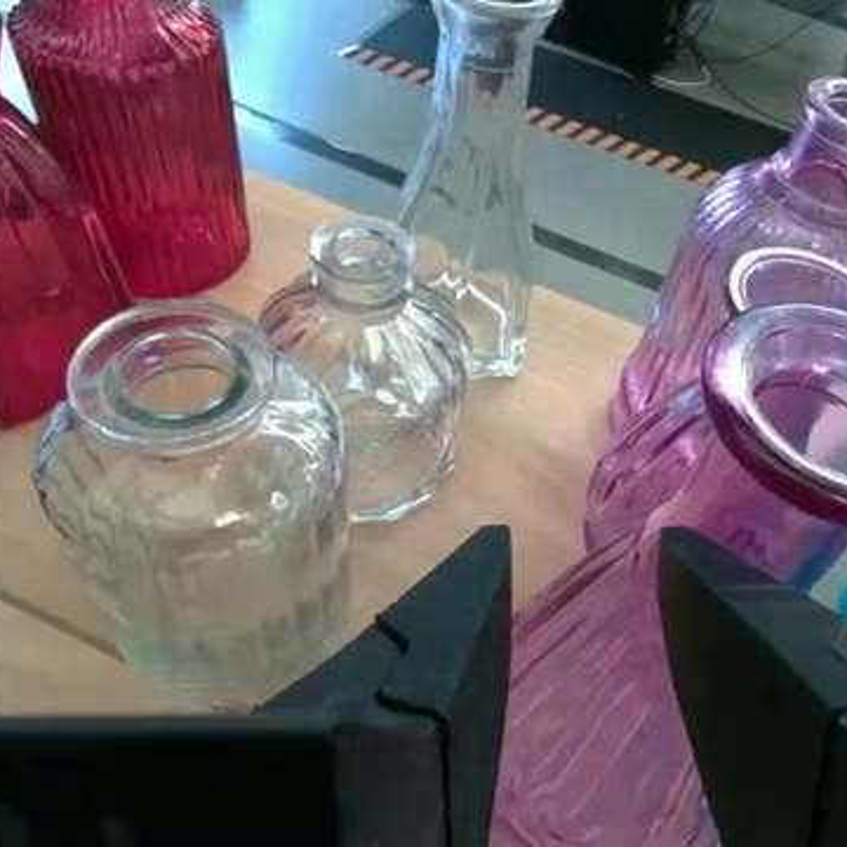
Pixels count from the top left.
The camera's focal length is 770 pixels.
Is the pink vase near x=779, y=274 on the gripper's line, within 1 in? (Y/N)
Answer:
N
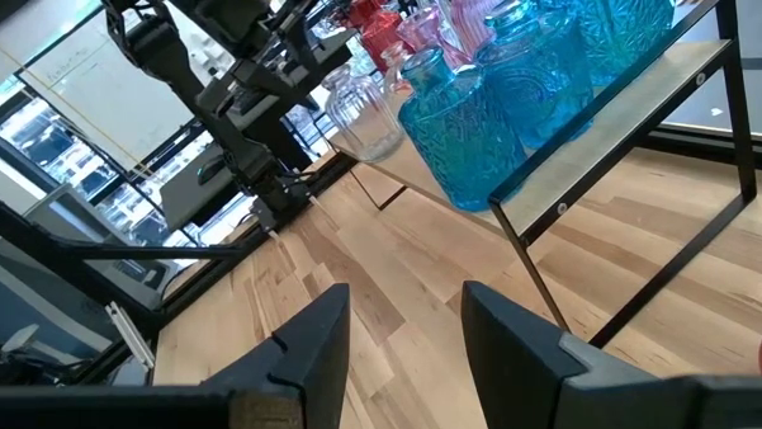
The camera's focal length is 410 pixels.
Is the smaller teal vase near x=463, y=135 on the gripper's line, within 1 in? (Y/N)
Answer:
N
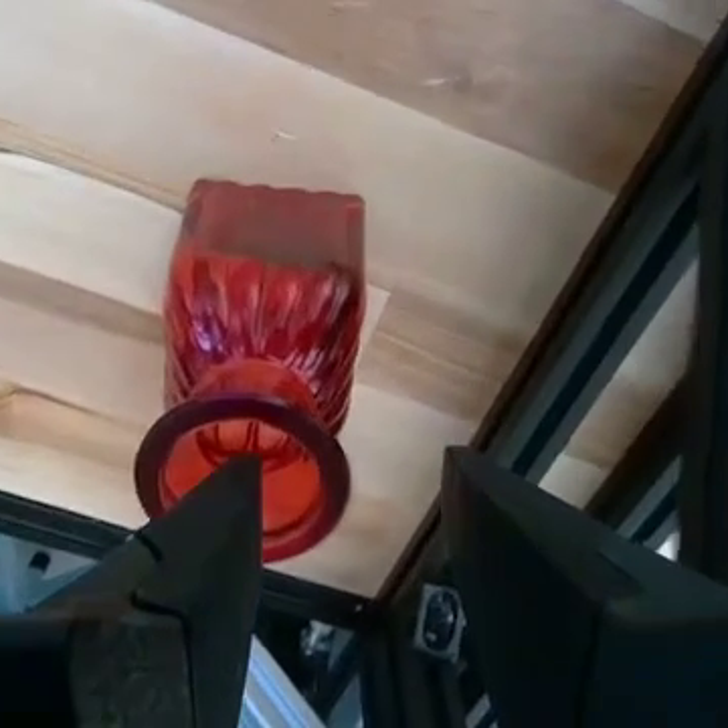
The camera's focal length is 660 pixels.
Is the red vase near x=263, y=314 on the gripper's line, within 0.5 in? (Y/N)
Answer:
N
